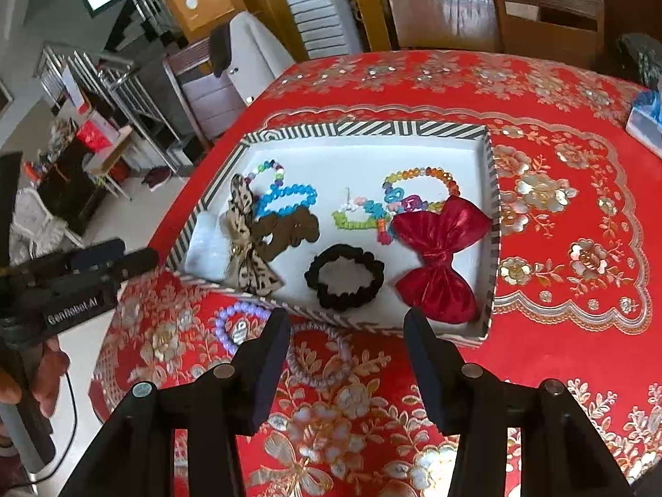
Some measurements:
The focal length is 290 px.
[request] If the photo were rotated 180 degrees, would the brown scrunchie near [299, 226] be to the right or left of the red bow near [433, 287]?
[reply] Right
[request] Which half of the photo would you search to find the red bow near [433, 287], left or right?
[reply] Right
[request] If this image had been mistakenly mirrored left-to-right, on which side of the black scrunchie near [364, 295] would the leopard bow near [255, 277] appear, left or right?
[reply] Right
